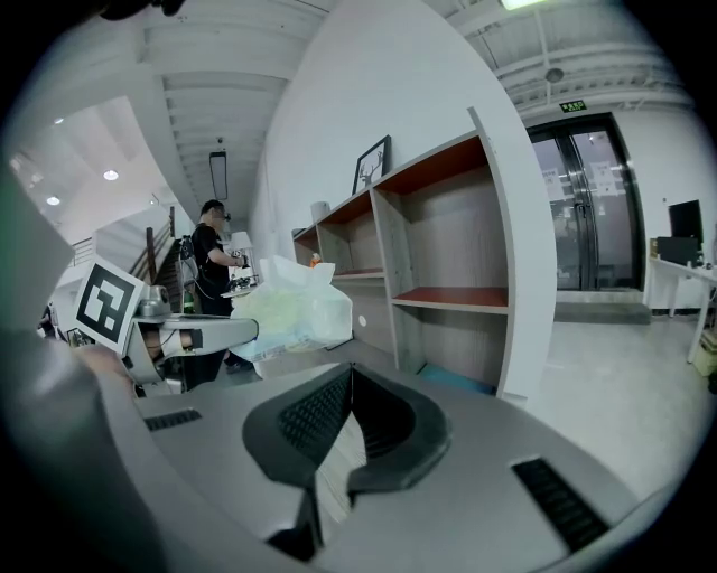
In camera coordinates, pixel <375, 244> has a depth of 572 millimeters.
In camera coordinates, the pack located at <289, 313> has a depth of 181 millimeters.
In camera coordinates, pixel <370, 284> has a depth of 639 millimeters.
